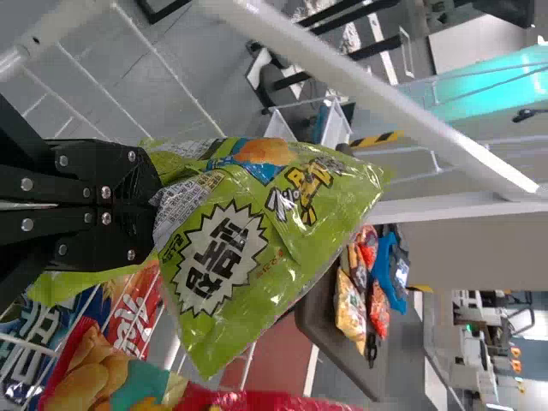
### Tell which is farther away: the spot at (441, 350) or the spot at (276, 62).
spot at (441, 350)

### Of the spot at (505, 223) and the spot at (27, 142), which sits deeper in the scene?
spot at (505, 223)

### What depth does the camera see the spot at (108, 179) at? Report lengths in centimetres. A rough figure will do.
13

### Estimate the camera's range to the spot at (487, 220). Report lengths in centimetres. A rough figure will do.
158

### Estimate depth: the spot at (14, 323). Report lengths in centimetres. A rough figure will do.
28

